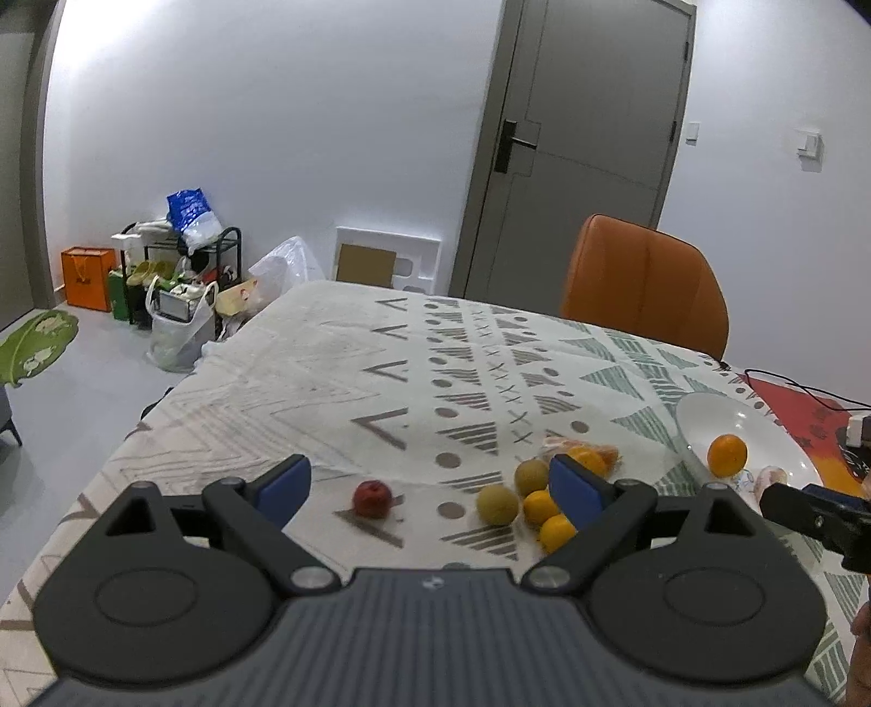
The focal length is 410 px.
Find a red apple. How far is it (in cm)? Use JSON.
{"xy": [372, 498], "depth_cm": 23.1}
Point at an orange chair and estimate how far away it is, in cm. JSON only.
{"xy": [647, 283], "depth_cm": 82.7}
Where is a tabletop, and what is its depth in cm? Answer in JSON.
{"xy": [305, 380], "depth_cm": 34.3}
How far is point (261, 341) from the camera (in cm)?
38.7
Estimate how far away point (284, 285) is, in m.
1.552
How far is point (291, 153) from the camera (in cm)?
152.2
